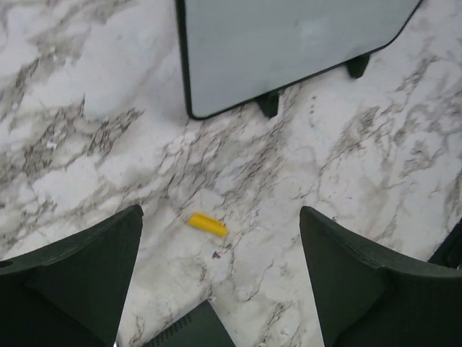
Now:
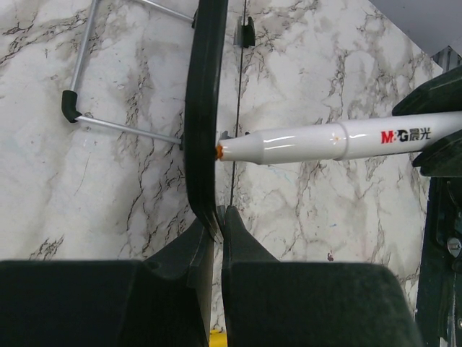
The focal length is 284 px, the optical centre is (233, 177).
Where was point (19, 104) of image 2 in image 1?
[147, 11]
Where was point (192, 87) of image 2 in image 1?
moved
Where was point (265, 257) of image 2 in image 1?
on the gripper
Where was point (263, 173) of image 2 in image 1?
[305, 130]
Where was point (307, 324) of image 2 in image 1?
on the gripper
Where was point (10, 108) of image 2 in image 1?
[141, 12]
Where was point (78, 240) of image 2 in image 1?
[152, 117]
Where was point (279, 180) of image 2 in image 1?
[316, 140]
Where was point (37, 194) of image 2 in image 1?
[138, 76]
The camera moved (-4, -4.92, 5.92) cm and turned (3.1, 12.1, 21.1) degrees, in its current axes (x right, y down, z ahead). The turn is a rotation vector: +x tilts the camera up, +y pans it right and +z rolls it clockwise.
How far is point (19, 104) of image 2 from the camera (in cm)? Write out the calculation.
Same point in image 1: (147, 11)
Lens distortion: small
Without the rotation = (147, 11) rotated by (-3.1, -12.1, -21.1) degrees = (22, 70)
Disparity in y = 70 - 104 = -34 px
Pixels from centre = 70 - 177 = -107 px
Depth = (focal length · move down - pixels from centre · move ahead) / disparity = (284 · (-4.92) - (-107) · 5.92) / (-34) = (-1397.28 - (-633.44)) / (-34) = -763.84 / (-34) = 22.5 cm
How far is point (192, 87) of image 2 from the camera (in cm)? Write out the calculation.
Same point in image 1: it moved, so can't triangulate
Depth by eye ≈ 4.9 cm
